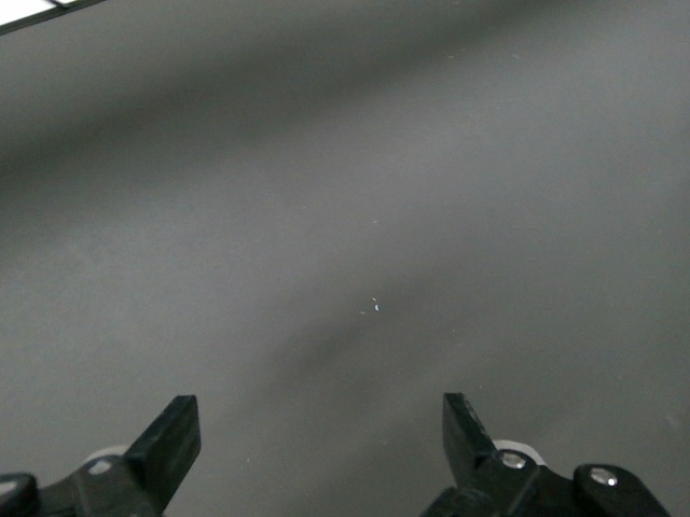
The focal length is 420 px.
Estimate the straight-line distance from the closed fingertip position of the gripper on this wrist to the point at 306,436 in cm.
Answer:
34.9

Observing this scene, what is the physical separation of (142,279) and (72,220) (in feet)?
0.29

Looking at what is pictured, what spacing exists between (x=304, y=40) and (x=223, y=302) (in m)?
0.32

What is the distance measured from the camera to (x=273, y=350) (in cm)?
47.4

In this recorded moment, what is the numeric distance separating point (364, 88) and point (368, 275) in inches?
9.03

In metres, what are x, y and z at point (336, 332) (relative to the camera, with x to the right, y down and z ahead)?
(-0.014, 0.082, 0.496)

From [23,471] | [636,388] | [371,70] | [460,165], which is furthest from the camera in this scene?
[636,388]

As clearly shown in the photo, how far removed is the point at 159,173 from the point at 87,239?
98mm

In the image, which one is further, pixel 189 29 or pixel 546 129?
pixel 546 129

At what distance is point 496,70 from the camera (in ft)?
1.86

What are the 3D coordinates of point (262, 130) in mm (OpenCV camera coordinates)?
(-98, -151, 475)

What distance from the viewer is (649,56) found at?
652 millimetres

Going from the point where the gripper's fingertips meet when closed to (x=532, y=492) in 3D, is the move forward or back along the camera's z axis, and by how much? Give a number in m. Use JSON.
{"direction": "back", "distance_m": 0.069}

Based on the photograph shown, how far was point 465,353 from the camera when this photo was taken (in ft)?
1.79

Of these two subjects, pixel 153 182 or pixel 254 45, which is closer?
pixel 153 182

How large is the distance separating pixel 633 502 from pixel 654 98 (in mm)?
772

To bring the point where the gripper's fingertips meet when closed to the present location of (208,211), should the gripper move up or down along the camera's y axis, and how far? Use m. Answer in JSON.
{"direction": "up", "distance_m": 0.119}

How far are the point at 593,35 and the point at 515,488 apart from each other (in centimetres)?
73.4

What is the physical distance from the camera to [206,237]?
0.46 m

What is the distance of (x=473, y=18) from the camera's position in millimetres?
560

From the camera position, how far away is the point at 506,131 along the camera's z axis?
0.57 meters

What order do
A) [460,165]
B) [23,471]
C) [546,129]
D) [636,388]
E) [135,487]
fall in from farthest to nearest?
[636,388], [546,129], [460,165], [23,471], [135,487]

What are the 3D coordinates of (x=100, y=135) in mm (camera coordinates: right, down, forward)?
(-256, -132, 427)

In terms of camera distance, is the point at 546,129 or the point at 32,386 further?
the point at 546,129

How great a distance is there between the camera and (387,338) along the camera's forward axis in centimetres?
51.5

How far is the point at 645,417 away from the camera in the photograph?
0.63 m

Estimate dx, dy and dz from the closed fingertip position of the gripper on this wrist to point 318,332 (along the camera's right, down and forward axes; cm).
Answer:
(-2.5, 1.9, 32.6)
